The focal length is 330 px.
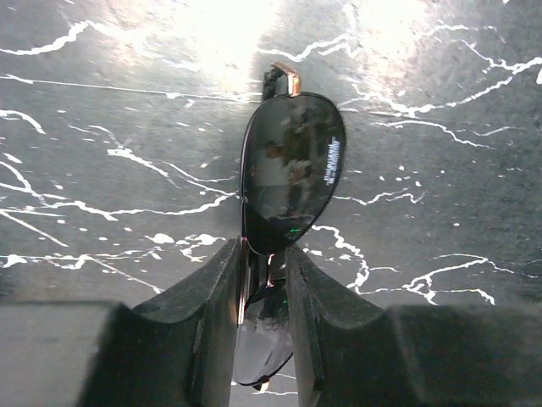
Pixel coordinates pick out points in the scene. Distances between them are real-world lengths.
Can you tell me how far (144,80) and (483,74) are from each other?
139 millimetres

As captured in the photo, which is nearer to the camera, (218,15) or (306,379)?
(306,379)

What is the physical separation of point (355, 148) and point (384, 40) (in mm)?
44

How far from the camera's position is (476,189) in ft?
0.493

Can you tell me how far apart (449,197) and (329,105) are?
0.072 m

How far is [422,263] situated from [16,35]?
20.7cm

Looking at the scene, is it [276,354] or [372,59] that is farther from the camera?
[276,354]

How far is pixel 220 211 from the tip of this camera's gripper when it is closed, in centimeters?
2.7

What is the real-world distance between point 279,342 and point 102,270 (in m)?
0.102

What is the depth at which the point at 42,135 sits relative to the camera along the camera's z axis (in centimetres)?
14.8

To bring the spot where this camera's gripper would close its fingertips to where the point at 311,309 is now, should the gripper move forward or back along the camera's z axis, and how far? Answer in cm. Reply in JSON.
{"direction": "back", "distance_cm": 7.5}

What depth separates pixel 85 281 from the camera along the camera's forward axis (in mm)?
178

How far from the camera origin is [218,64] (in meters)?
0.134

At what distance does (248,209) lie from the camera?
140 mm

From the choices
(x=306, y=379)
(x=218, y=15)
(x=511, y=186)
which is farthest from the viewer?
(x=511, y=186)

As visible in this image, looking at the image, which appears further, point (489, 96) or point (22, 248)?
point (22, 248)

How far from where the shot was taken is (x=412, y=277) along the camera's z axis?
0.170 m

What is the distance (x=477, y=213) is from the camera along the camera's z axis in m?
0.155

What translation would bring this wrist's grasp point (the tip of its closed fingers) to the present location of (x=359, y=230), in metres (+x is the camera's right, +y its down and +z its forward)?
(0.047, -0.007, 0.011)

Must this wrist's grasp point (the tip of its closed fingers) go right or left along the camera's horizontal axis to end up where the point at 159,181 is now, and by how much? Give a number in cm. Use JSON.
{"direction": "left", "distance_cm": 4.7}

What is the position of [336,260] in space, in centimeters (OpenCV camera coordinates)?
(3.6, 2.8, 16.7)

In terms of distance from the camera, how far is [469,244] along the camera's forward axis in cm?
16.1

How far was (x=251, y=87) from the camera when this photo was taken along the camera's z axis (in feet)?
0.450

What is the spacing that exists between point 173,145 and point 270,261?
0.232 ft

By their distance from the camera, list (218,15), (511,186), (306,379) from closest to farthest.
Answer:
1. (306,379)
2. (218,15)
3. (511,186)

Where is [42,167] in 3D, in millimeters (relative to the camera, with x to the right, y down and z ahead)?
(-104, -18, 154)

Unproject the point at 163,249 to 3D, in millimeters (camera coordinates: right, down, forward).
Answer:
(-51, 22, 169)
